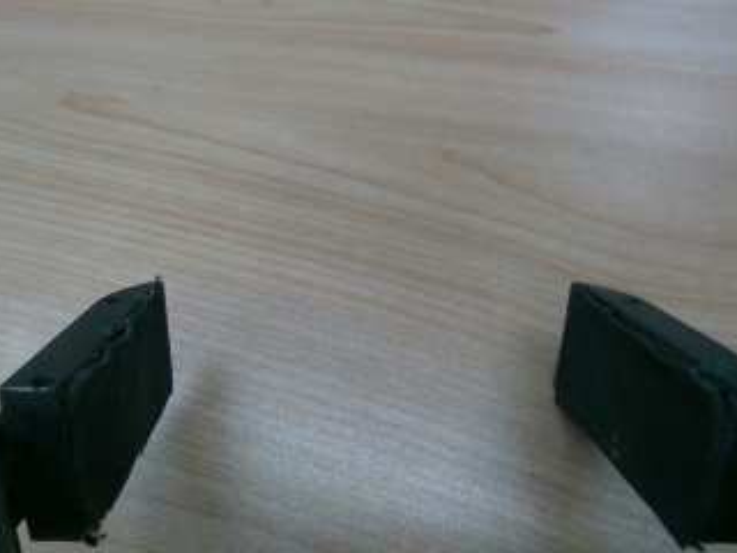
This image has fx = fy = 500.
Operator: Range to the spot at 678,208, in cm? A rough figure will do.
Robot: ~13 centimetres
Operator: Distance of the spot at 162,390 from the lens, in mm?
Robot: ~99 millimetres
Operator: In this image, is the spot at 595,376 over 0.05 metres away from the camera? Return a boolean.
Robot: true
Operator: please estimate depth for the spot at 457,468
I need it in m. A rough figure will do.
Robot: ~0.10 metres
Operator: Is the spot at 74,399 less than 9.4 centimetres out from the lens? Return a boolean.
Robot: true
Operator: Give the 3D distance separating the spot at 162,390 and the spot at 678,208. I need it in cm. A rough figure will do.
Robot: ~13 centimetres
